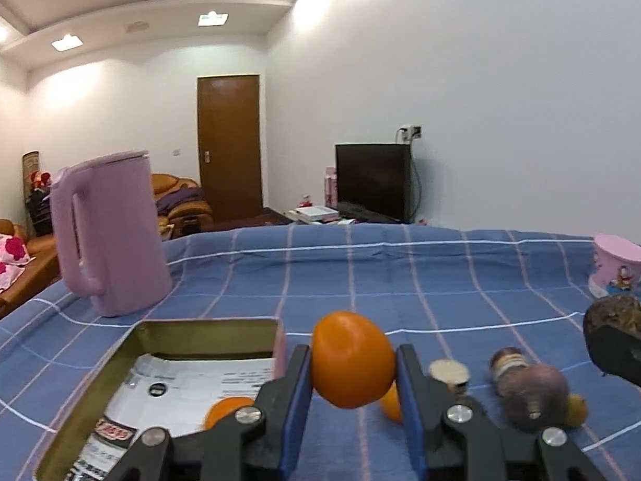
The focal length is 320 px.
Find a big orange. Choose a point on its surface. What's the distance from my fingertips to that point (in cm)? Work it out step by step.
Where the fingertips would meet: at (353, 356), depth ≈ 13.1 cm
Big orange: at (353, 359), depth ≈ 10.7 cm
Ahead = object depth - fingertip depth = 10.7 - 13.1 = -2.4 cm
Right of the fingertips ≈ 0.0 cm
Down from the fingertips ≈ -0.5 cm
Distance = √(ahead² + right² + down²) = √((-2.4)² + 0.0² + (-0.5)²) = 2.5 cm
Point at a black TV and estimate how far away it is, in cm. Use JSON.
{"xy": [374, 183], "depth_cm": 186.8}
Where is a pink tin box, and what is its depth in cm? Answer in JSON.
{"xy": [207, 329], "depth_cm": 26.5}
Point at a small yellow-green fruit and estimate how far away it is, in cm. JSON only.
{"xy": [576, 410], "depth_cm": 18.2}
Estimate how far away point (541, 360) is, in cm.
26.9
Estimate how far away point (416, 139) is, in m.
1.691
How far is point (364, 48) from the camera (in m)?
1.863
